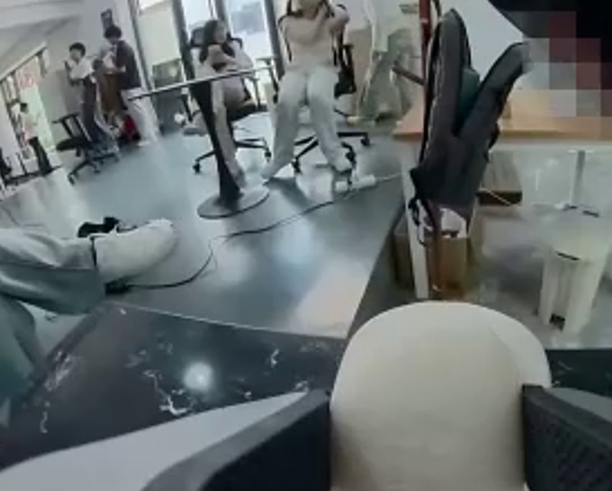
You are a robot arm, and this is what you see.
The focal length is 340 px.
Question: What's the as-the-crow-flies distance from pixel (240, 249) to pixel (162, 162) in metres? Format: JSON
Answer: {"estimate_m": 2.26}

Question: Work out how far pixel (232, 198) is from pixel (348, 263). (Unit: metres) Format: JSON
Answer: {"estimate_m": 1.05}

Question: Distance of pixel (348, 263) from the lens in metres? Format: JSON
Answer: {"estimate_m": 1.29}

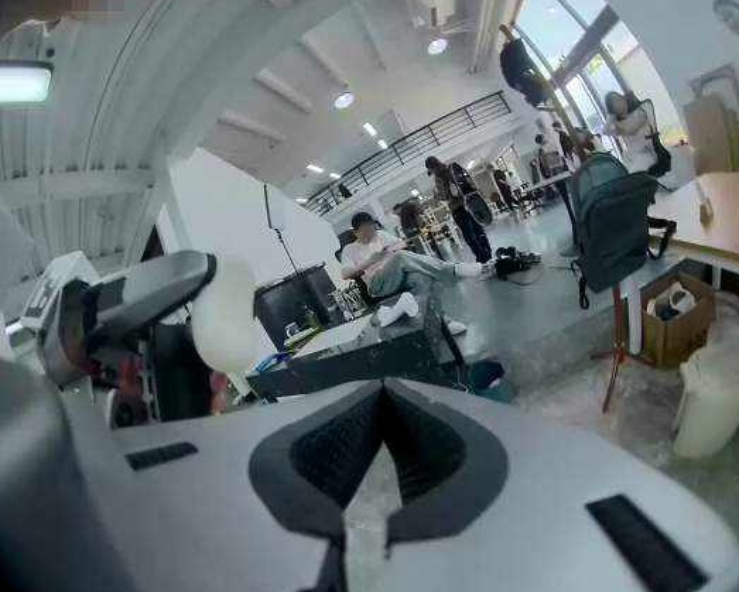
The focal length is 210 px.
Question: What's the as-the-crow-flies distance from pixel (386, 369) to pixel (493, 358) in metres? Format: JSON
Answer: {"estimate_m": 0.75}

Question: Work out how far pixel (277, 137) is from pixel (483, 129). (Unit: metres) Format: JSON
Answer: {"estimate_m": 6.27}

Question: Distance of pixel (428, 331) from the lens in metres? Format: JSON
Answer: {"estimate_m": 0.66}

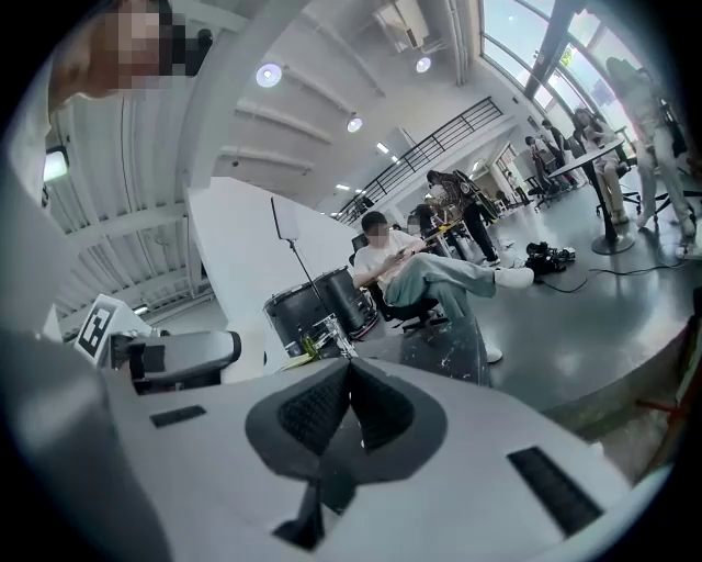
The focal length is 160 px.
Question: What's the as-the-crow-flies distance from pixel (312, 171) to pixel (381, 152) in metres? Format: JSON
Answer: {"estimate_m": 3.03}

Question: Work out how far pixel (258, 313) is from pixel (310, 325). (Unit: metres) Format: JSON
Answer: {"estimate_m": 0.57}

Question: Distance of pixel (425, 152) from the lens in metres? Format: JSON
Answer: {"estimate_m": 4.43}

